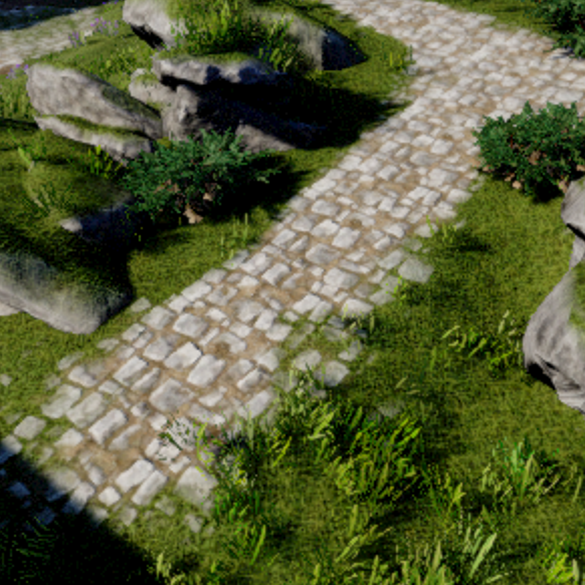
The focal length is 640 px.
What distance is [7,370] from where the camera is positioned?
7.14 meters

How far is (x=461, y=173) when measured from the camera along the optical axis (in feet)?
31.5

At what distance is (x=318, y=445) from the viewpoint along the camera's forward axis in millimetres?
6132

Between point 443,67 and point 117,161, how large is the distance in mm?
6635

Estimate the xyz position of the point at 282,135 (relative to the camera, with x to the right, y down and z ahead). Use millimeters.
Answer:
(-155, -2505, 10189)

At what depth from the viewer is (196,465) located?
20.4ft

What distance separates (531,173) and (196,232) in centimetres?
462

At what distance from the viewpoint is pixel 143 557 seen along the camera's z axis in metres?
5.59

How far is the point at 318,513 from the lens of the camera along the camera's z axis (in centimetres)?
590

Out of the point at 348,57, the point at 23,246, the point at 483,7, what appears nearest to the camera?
the point at 23,246

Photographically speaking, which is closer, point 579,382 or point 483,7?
point 579,382

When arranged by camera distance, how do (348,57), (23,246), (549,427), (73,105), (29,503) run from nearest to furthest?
1. (29,503)
2. (549,427)
3. (23,246)
4. (73,105)
5. (348,57)

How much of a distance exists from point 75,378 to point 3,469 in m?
1.17

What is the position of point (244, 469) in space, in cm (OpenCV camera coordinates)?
(-45, 167, 616)

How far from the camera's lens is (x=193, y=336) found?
742 cm

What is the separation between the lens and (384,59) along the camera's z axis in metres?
12.2

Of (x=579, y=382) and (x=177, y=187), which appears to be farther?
(x=177, y=187)

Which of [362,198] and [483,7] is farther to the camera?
[483,7]

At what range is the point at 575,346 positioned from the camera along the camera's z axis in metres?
5.59

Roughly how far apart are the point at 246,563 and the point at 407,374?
8.71ft

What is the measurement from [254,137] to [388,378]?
4.90 m

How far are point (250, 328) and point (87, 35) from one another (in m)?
17.4

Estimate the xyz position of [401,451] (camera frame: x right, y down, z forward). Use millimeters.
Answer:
(1096, 1593, 6503)
